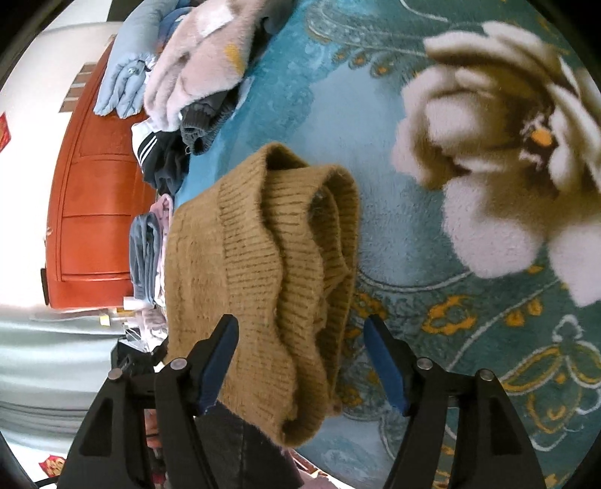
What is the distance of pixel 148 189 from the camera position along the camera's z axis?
3.021 feet

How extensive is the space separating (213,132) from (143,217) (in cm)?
35.0

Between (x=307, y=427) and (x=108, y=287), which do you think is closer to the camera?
(x=307, y=427)

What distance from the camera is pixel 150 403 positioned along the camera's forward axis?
0.06 m

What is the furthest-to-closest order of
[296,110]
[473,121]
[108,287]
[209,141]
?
[108,287] → [209,141] → [296,110] → [473,121]

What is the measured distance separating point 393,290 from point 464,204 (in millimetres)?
60

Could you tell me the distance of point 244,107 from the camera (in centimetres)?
26.4

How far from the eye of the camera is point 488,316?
0.08 metres

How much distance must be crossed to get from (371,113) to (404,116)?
25 mm

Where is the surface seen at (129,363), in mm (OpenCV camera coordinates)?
(-229, 141, 223)

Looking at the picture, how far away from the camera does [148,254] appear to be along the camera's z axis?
0.54 meters

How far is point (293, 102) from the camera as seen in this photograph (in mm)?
182

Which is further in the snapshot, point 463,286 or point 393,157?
point 393,157

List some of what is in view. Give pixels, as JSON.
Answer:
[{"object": "orange cabinet", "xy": [94, 207]}, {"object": "sweater", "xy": [262, 245]}]

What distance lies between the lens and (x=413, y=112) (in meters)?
0.10

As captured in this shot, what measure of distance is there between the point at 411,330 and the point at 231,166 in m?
0.28

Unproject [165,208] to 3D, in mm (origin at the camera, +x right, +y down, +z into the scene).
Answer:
(-387, -145, 574)

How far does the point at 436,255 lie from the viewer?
9.9cm
